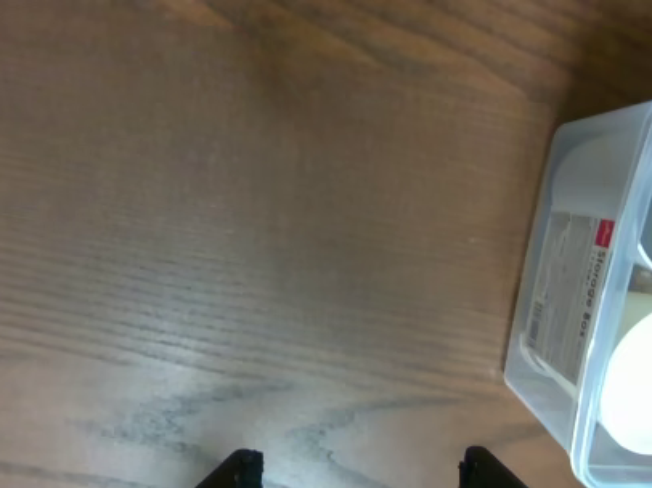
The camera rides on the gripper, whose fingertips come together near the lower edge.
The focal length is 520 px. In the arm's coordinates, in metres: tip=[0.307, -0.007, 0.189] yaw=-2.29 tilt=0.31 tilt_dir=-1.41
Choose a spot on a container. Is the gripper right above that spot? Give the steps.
Container: pixel (561, 318)
Going straight down, the gripper lands at: (275, 273)
Error right in the image ≈ 0.137 m
Error up in the image ≈ -0.017 m
Image right, in the arm's axes = (cos(yaw), sin(yaw)) = (cos(-2.29), sin(-2.29)) = (-0.659, -0.752)
Image up, in the arm's axes = (-sin(yaw), cos(yaw)) = (0.752, -0.659)
Move = error right × image right + error up × image up = 0.137 × (-0.659, -0.752) + (-0.017) × (0.752, -0.659) = (-0.103, -0.092) m
New position = tip + move = (0.307, -0.007) + (-0.103, -0.092) = (0.204, -0.099) m
Length of the move = √((-0.103)² + (-0.092)²) = 0.138 m
Lined up (within 0.02 m)? 0.138 ≥ 0.02, so no
